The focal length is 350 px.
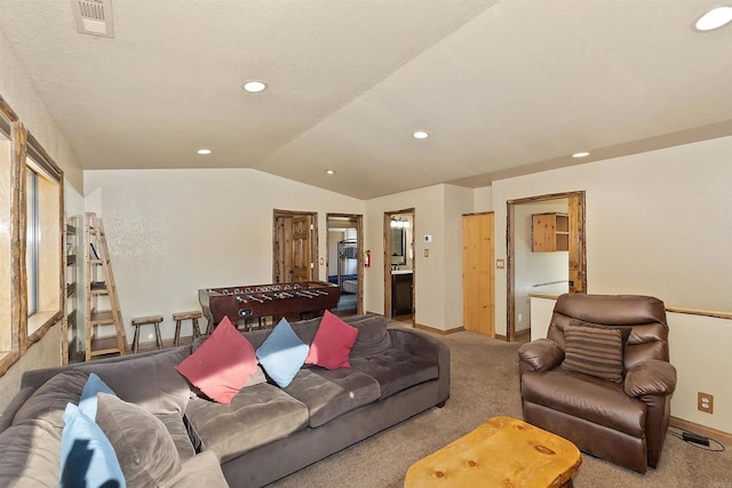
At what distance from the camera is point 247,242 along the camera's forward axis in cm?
584

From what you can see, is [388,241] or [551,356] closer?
[551,356]

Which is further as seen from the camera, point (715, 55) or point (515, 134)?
point (515, 134)

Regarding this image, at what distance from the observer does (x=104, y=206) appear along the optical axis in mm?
4859

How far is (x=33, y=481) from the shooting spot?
3.24ft

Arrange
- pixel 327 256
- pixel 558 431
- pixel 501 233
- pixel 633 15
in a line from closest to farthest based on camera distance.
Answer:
pixel 633 15 → pixel 558 431 → pixel 501 233 → pixel 327 256

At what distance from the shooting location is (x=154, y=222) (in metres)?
5.15

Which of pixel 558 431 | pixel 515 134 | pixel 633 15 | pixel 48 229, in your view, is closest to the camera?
pixel 633 15

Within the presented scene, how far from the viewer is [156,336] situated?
5.04 metres

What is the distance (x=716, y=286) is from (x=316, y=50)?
4.18 m

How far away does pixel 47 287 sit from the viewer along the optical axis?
285 centimetres

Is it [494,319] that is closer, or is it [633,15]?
[633,15]

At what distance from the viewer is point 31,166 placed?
2.49 m

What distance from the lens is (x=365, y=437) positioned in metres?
2.44

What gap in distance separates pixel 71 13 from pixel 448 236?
16.1ft

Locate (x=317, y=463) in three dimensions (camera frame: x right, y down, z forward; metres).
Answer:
(-0.32, 1.43, 2.28)

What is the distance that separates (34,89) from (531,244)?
587cm

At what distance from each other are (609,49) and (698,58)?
0.57 meters

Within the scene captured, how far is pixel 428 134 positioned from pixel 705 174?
107 inches

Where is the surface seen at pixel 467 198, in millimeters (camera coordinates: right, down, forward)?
(1703, -770, 5867)

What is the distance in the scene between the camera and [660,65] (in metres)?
2.26

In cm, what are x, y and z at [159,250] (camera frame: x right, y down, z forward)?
(-307, 10, 518)

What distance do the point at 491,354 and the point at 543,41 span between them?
3.60 meters
